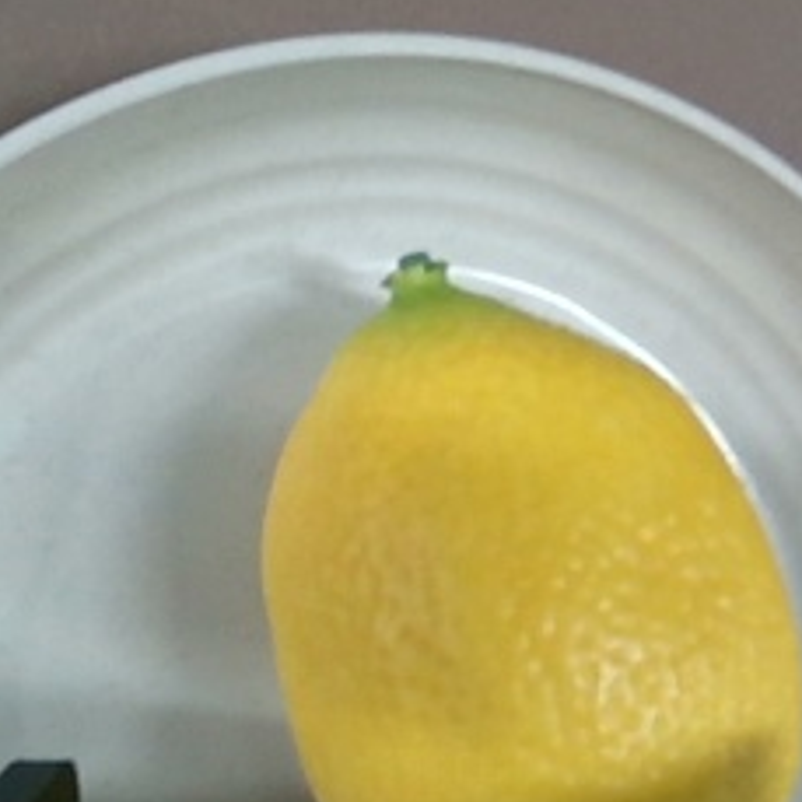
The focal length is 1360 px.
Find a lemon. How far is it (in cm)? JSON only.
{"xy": [523, 579], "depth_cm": 14.1}
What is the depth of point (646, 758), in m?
0.14
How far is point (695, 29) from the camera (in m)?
0.22
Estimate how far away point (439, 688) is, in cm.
14.2
